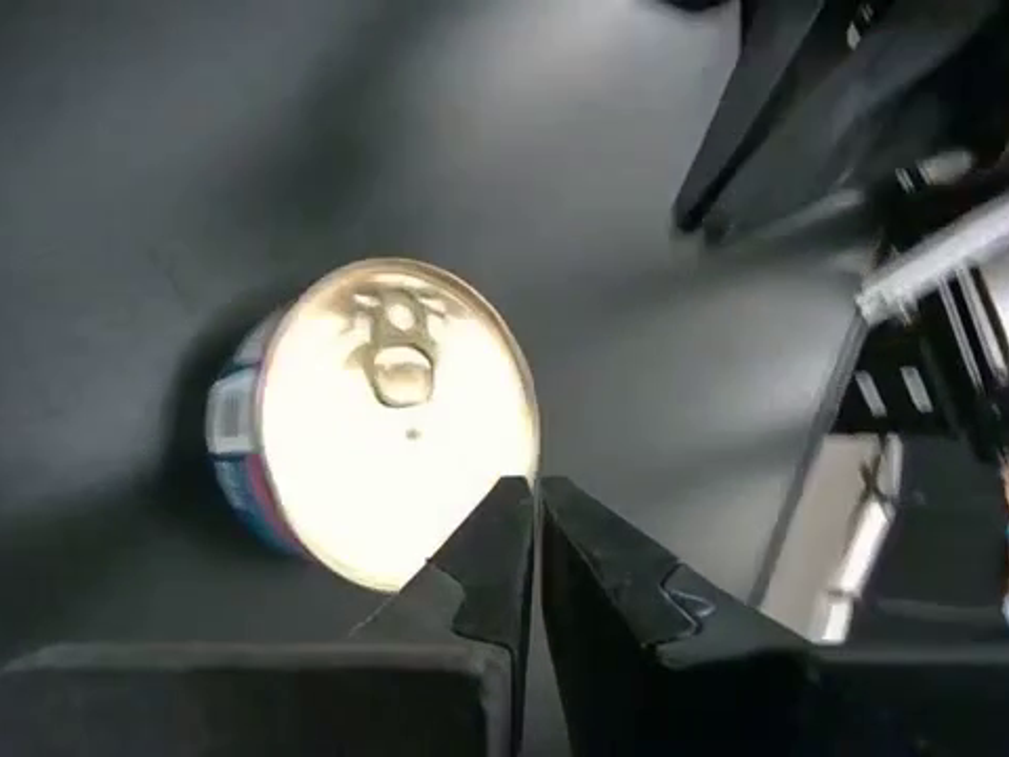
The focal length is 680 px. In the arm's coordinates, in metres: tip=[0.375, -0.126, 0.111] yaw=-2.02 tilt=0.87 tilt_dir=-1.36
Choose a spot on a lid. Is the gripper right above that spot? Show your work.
Lid: at (394, 411)
Where the gripper would land: (338, 497)
Gap right in the image ≈ 0.014 m
Gap up in the image ≈ 0.020 m
Image right, in the arm's axes = (cos(yaw), sin(yaw)) = (cos(-2.02), sin(-2.02)) = (-0.434, -0.901)
Image up, in the arm's axes = (-sin(yaw), cos(yaw)) = (0.901, -0.434)
Move = gap right * image right + gap up * image up = 0.014 * (-0.434, -0.901) + 0.020 * (0.901, -0.434) = (0.012, -0.021) m
Goal = tip + move = (0.375, -0.126) + (0.012, -0.021) = (0.387, -0.147) m
Distance to move = sqrt(0.012^2 + (-0.021)^2) = 0.024 m
Lined up (within 0.02 m)? 0.024 >= 0.02, so no
